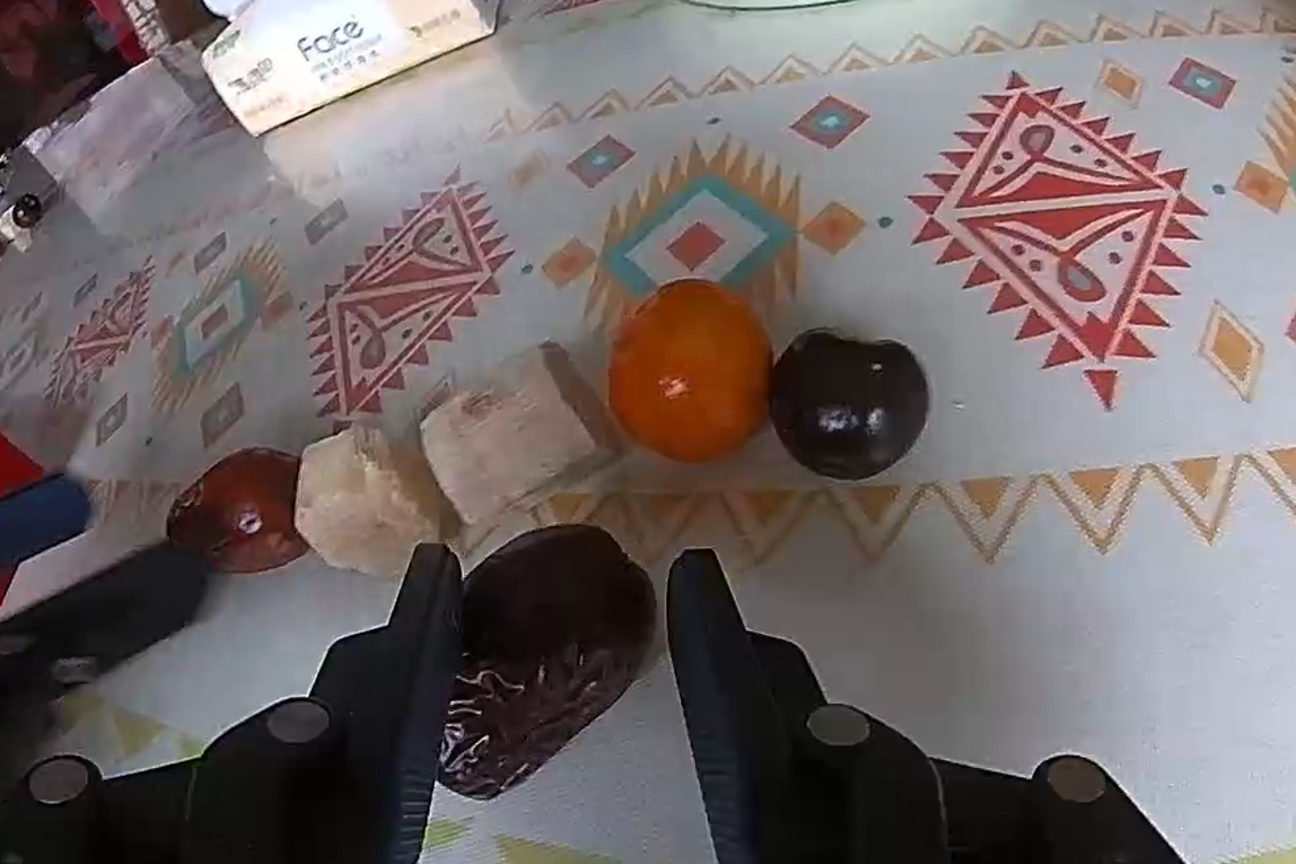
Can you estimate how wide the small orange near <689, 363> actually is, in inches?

Something like 1.2 in.

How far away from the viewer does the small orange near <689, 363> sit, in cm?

Roughly 14.0 cm.

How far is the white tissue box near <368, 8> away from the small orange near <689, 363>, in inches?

Roughly 10.3 in in a straight line.

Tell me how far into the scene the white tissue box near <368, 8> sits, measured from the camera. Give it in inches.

I'd estimate 12.7 in.

